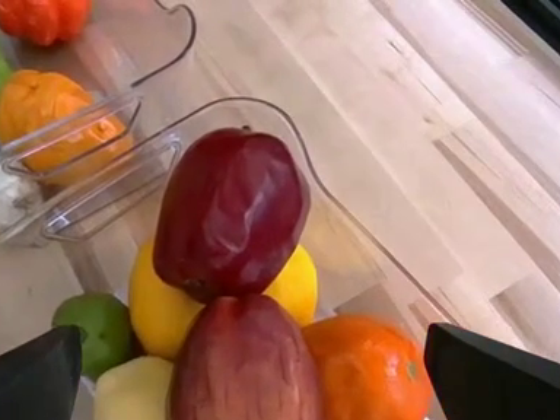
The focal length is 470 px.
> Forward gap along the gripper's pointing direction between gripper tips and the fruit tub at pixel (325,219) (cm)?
21.8
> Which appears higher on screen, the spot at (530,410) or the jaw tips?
the jaw tips
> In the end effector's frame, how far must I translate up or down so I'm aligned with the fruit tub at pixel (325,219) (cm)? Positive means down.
2.9
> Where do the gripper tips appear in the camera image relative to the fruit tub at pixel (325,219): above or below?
below
